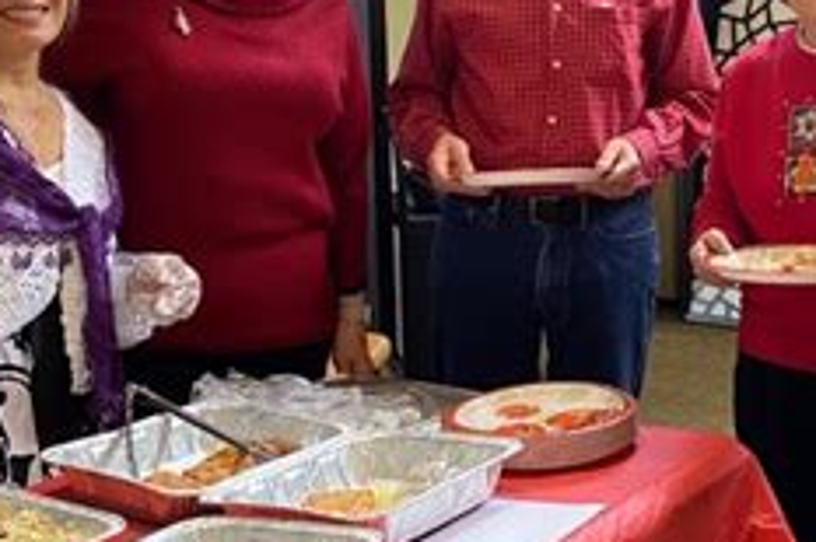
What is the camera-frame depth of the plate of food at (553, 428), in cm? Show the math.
Edges: (444, 424), (638, 424)
Physical size across the line of sight ≈ 23.1 cm
Size in pixels = 638 − 444 = 194 px
Focal length ≈ 1680 px
Distance = focal length × physical size ÷ size in pixels = 1680 × 23.1 ÷ 194 = 200.0 cm
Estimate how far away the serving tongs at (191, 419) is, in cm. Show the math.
Edges: (128, 396), (270, 457)
Physical size across the line of sight ≈ 16.8 cm
Size in pixels = √((270 − 128)² + (457 − 396)²) = 155 px
Distance = focal length × physical size ÷ size in pixels = 1680 × 16.8 ÷ 155 = 182.1 cm
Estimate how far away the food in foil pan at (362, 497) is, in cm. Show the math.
Edges: (301, 508), (411, 492)
Physical size across the line of sight ≈ 11.3 cm
Size in pixels = √((411 − 301)² + (508 − 492)²) = 111 px
Distance = focal length × physical size ÷ size in pixels = 1680 × 11.3 ÷ 111 = 171.0 cm
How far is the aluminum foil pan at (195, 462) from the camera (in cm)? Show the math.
Edges: (44, 490), (337, 430)
Physical size across the line of sight ≈ 32.4 cm
Size in pixels = √((337 − 44)² + (490 − 430)²) = 299 px
Distance = focal length × physical size ÷ size in pixels = 1680 × 32.4 ÷ 299 = 182.0 cm
